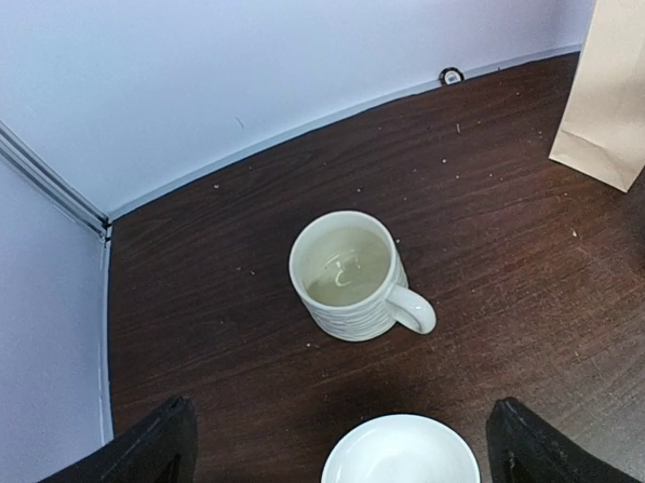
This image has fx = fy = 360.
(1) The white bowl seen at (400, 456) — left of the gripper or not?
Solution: No.
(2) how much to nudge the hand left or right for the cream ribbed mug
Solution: Probably 3 mm to the right.
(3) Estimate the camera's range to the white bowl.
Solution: The depth is 268 mm.
